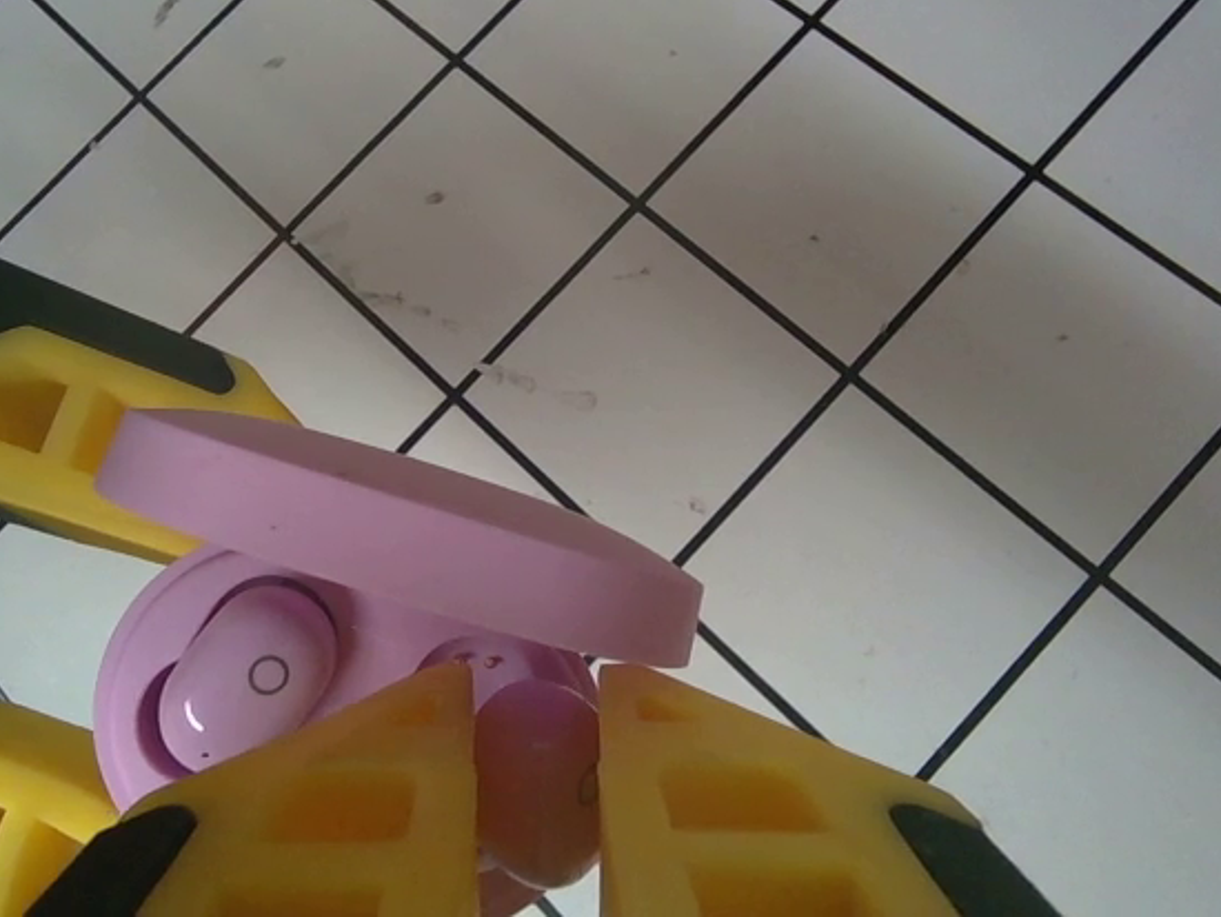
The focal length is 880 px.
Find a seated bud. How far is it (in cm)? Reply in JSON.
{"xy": [229, 691], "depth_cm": 9.2}
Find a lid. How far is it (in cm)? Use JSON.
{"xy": [391, 529], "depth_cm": 6.9}
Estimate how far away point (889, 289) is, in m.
0.310
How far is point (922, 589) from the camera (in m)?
0.286
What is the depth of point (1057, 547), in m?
0.283
